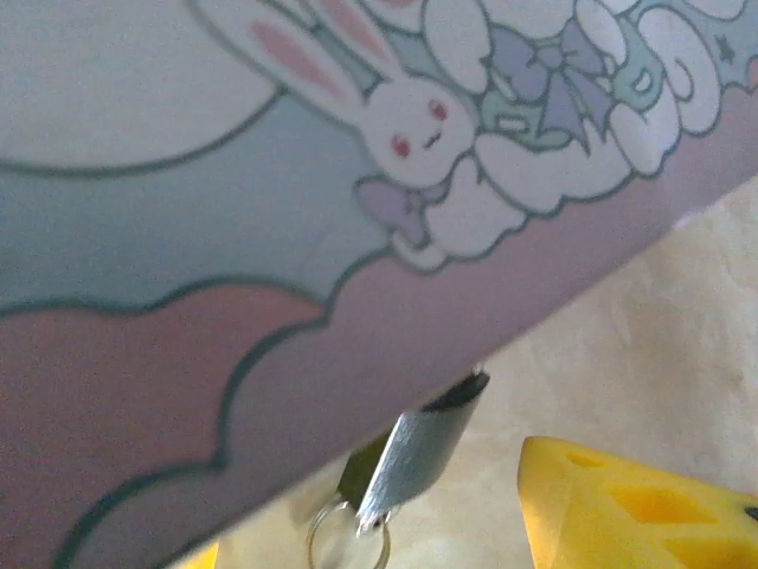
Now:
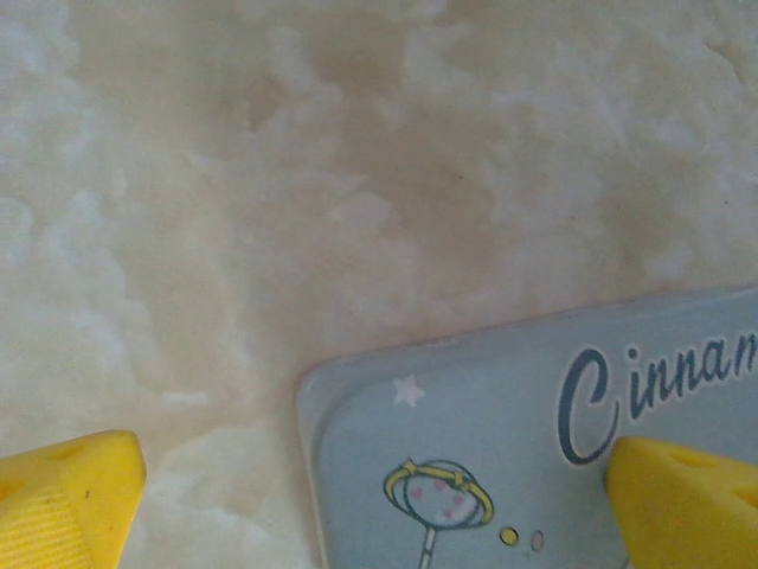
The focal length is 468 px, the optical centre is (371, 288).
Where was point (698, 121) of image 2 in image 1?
out of view
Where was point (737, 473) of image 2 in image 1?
on the gripper
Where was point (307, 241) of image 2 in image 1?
out of view
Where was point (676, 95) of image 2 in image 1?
out of view
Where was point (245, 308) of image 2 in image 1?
out of view
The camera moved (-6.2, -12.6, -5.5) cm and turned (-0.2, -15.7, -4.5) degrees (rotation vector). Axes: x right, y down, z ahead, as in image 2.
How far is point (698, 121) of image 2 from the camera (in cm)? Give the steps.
Match in image 1: out of view, so can't triangulate
Depth ≈ 20.7 cm
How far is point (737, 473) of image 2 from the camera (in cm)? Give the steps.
Match in image 1: it moves with the camera, so can't triangulate
Depth ≈ 7.3 cm
